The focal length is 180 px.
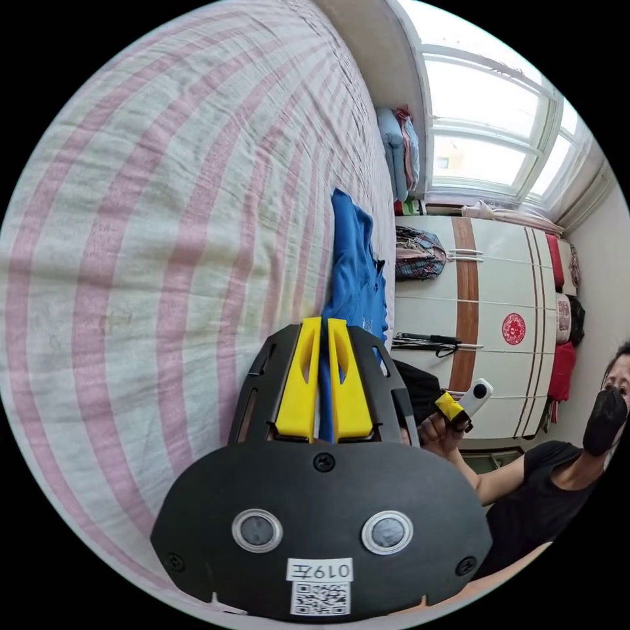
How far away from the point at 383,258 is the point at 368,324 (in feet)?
1.299

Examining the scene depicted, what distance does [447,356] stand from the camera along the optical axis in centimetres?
157.0

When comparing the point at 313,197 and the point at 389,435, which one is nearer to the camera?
the point at 389,435

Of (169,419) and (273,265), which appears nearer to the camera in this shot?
(169,419)

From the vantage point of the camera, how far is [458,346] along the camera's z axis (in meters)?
1.508

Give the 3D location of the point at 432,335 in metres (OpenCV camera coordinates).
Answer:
(1.128, 0.163, 1.596)

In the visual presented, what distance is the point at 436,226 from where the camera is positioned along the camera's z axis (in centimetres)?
164.7

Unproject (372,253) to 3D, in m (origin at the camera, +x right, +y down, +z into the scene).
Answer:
(0.130, -0.152, 0.403)

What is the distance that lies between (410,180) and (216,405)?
5.257 ft

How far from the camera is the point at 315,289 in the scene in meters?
0.190

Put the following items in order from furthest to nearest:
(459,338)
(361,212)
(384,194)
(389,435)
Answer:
(459,338)
(384,194)
(361,212)
(389,435)

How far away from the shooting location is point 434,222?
65.14 inches

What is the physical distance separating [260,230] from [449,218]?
238.5cm

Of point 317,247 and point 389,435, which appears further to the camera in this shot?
point 317,247

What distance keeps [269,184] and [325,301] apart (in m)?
0.134

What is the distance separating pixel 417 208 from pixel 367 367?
2.472 m

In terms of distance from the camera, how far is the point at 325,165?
0.192 m

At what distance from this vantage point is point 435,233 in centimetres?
164.9

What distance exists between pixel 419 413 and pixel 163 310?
201.4 centimetres

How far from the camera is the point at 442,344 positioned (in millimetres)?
1569

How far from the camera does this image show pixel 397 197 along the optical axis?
4.042 ft

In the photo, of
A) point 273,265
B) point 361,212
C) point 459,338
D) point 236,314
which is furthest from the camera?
point 459,338

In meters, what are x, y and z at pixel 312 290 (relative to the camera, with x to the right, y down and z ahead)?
(-0.005, -0.029, 0.184)
